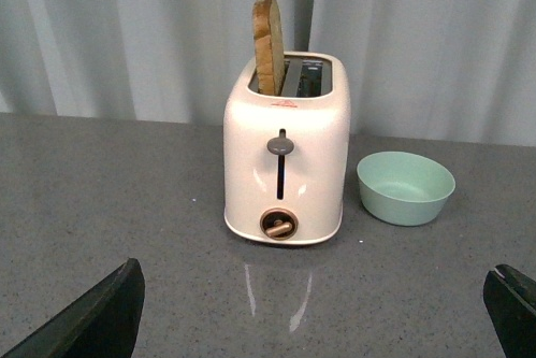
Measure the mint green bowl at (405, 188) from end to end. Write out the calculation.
Physical size: about 11.4 cm
Endpoints: (360, 188), (453, 188)
Apparent size = 453 - 360 = 93 px
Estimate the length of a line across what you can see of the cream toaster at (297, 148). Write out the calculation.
Physical size: about 12.2 cm
Endpoints: (223, 148), (347, 148)
Apparent size = 347 - 223 = 124 px
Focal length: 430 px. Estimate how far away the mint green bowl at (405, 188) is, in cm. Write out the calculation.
Depth = focal length * physical size / apparent size = 430 * 11.4 / 93 = 52.7 cm
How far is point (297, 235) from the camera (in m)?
0.45
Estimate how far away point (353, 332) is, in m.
0.38
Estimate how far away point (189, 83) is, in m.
0.74
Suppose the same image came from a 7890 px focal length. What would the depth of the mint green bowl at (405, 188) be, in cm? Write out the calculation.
Depth = focal length * physical size / apparent size = 7890 * 11.4 / 93 = 967.2 cm
